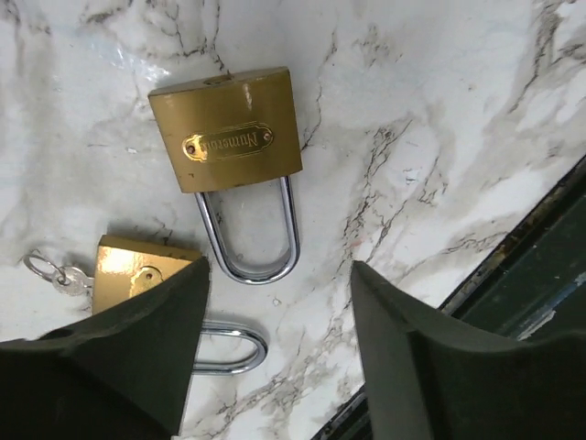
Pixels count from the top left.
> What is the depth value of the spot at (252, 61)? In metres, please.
Roughly 0.15 metres.
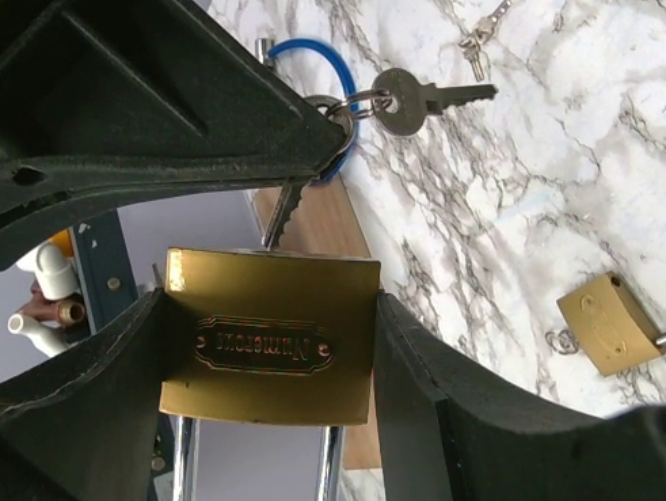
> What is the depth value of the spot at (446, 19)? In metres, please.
Roughly 0.50 metres.
